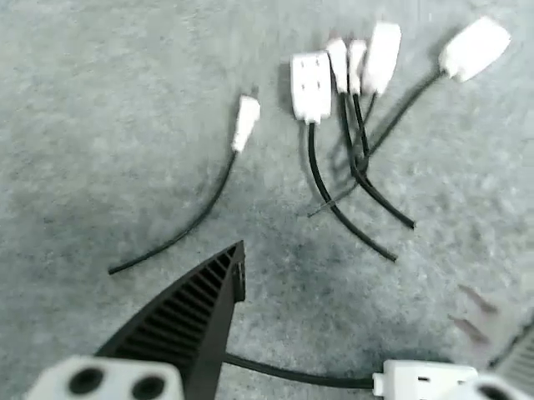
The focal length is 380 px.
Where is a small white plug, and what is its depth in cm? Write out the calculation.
Pixel: (249, 104)
Edges: (241, 151), (251, 96)
Span in pixels = √((251 - 241)² + (151 - 96)²) = 56 px
Physical span ≈ 4.1 cm
Depth = focal length · physical span / span in pixels = 380 · 4.1 / 56 = 27.8 cm
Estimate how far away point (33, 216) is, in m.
0.270
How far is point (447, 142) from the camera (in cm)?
28.4
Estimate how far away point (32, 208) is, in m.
0.272
